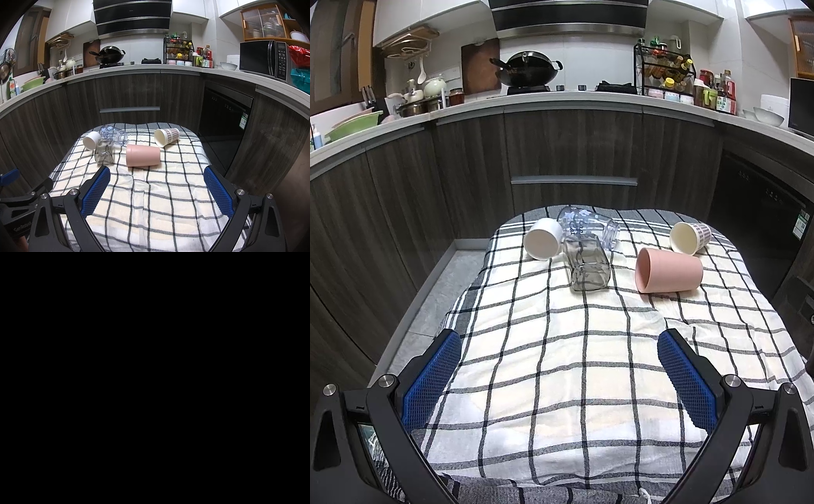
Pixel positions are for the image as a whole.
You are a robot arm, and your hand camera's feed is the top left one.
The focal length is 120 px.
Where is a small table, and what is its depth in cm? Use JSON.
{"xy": [194, 136], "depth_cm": 57.2}
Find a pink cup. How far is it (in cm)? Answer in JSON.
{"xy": [143, 155], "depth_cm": 36.8}
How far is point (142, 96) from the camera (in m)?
1.058
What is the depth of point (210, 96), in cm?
89.7
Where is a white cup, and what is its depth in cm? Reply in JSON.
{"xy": [90, 140], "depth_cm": 43.2}
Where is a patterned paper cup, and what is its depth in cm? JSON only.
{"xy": [167, 136], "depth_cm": 46.4}
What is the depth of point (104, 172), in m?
0.098
